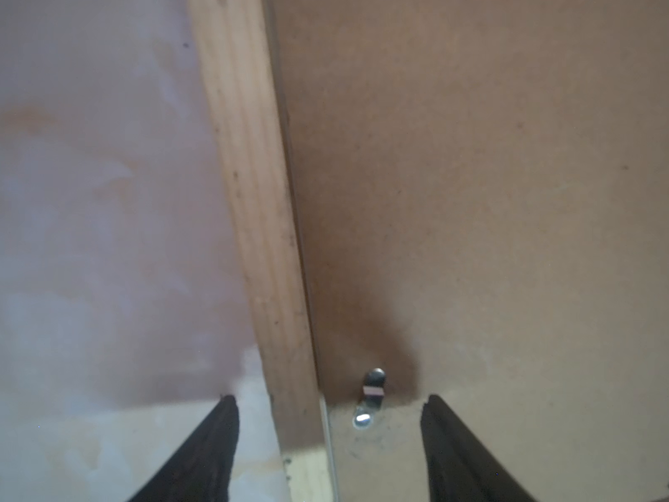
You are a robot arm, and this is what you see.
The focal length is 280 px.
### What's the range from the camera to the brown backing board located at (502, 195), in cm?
9.8 centimeters

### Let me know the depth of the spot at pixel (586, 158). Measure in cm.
10.0 centimeters

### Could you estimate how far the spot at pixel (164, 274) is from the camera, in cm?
8.8 centimeters

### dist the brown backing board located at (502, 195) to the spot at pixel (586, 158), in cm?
3.3 centimeters

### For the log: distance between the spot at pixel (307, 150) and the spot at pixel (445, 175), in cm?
4.5 centimeters

